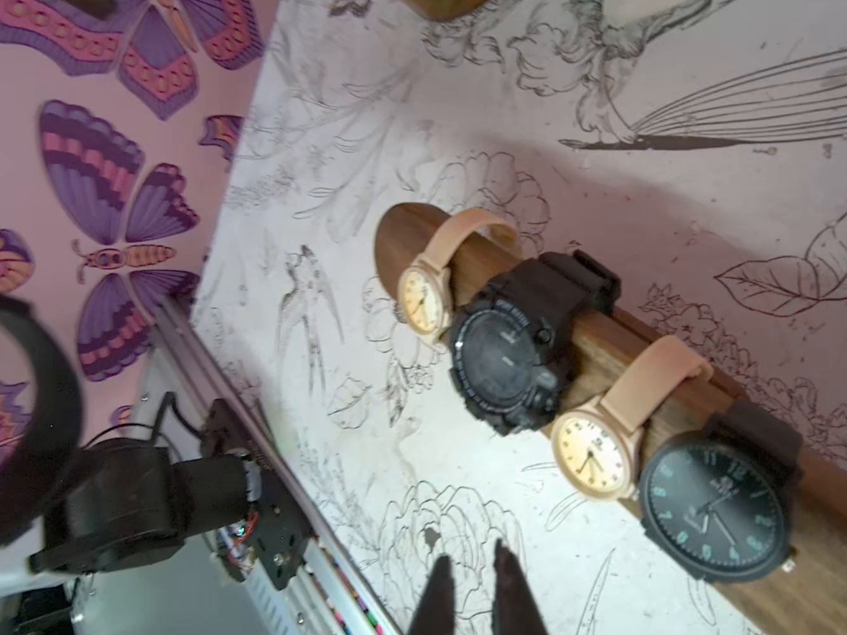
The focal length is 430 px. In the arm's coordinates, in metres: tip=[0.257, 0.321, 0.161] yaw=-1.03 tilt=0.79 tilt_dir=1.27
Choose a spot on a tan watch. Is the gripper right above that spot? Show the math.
Tan watch: pixel (595, 431)
Where the gripper would land: (586, 504)
Offset right in the image ≈ 0.005 m
Offset up in the image ≈ 0.025 m
Image right, in the arm's axes = (cos(yaw), sin(yaw)) = (cos(-1.03), sin(-1.03)) = (0.515, -0.857)
Image up, in the arm's axes = (-sin(yaw), cos(yaw)) = (0.857, 0.515)
Move = offset right × image right + offset up × image up = 0.005 × (0.515, -0.857) + 0.025 × (0.857, 0.515) = (0.024, 0.009) m
Target = tip + move = (0.257, 0.321) + (0.024, 0.009) = (0.281, 0.330) m
Length of the move = √(0.024² + 0.009²) = 0.026 m
Lined up (within 0.02 m)? 0.026 ≥ 0.02, so no
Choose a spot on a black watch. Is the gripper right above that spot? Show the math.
Black watch: pixel (510, 333)
Where the gripper would land: (586, 504)
Offset right in the image ≈ -0.022 m
Offset up in the image ≈ 0.056 m
Image right, in the arm's axes = (cos(yaw), sin(yaw)) = (cos(-1.03), sin(-1.03)) = (0.515, -0.857)
Image up, in the arm's axes = (-sin(yaw), cos(yaw)) = (0.857, 0.515)
Move = offset right × image right + offset up × image up = -0.022 × (0.515, -0.857) + 0.056 × (0.857, 0.515) = (0.037, 0.048) m
Target = tip + move = (0.257, 0.321) + (0.037, 0.048) = (0.294, 0.369) m
Length of the move = √(0.037² + 0.048²) = 0.061 m
Lined up (within 0.02 m)? 0.061 ≥ 0.02, so no
